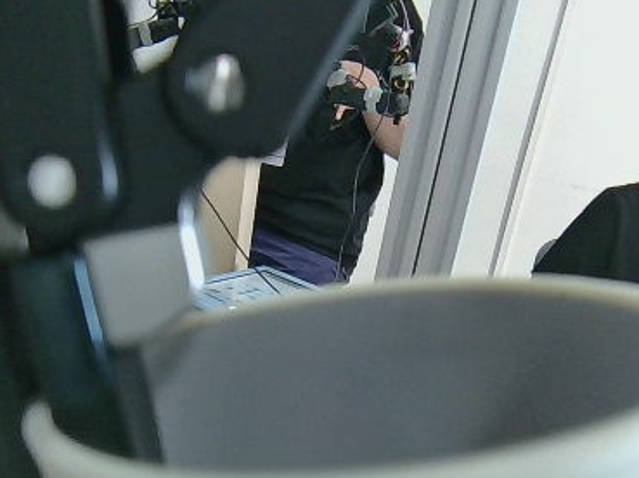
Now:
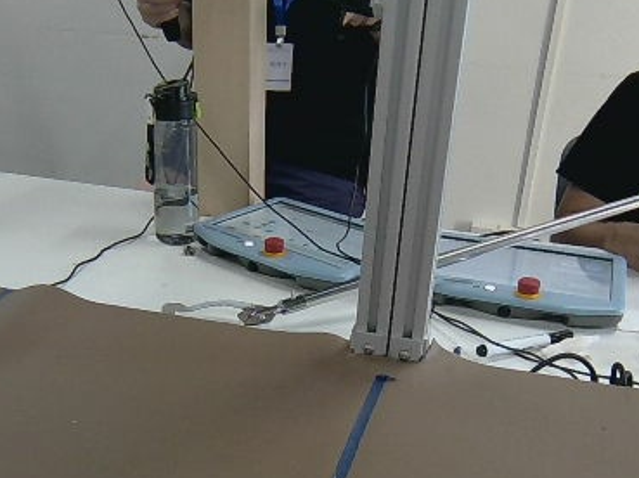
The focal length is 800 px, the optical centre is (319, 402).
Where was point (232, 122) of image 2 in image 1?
[227, 189]
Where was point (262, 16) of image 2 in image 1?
hidden
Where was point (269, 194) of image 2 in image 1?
[253, 263]
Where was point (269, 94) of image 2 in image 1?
[262, 168]
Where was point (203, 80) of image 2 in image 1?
hidden
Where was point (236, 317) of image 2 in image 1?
hidden
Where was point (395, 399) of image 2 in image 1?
hidden
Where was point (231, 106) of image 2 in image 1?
[227, 174]
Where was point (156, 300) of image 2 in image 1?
hidden
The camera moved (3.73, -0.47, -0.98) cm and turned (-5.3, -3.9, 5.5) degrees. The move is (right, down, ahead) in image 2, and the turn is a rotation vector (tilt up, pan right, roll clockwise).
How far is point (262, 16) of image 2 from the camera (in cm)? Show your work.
In image 1: hidden, so can't triangulate
Depth ≈ 125.2 cm
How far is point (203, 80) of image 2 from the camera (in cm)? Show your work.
In image 1: hidden, so can't triangulate
Depth ≈ 126.1 cm
